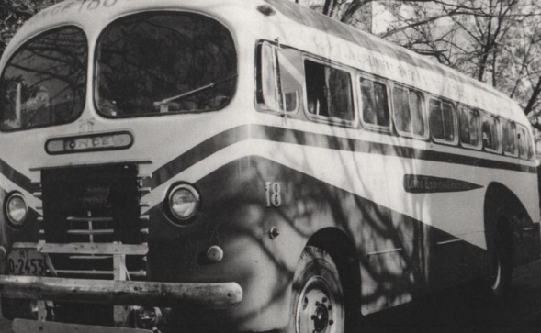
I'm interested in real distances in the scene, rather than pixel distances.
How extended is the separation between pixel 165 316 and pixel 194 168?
1014 mm

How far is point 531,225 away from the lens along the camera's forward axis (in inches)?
463

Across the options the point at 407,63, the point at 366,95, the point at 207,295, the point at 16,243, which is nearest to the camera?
the point at 207,295

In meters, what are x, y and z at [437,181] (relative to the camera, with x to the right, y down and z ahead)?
(1.82, 0.16, 8.32)

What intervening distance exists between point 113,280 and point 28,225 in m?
1.06

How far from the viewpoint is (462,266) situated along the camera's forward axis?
8966mm

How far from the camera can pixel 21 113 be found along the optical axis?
6.11 meters

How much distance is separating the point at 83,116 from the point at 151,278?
135 centimetres

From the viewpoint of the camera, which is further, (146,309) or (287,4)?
(287,4)

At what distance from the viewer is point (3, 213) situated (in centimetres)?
594

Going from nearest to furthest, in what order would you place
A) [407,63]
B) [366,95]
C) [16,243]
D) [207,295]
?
1. [207,295]
2. [16,243]
3. [366,95]
4. [407,63]

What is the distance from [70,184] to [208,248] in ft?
4.04

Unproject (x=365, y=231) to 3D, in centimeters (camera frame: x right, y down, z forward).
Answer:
(82, 56, 657)

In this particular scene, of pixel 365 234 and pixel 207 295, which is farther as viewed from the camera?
pixel 365 234

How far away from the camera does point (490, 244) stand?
32.5ft

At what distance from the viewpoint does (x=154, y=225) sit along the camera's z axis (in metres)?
5.19

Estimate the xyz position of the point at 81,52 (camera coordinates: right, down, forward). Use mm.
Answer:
(-1447, -871, 5785)

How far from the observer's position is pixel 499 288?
34.6 feet

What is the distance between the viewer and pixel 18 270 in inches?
225

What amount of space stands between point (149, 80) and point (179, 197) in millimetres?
911

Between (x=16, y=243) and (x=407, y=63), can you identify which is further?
(x=407, y=63)

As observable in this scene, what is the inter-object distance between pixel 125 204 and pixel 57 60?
141 cm

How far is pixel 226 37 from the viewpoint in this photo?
5370 millimetres
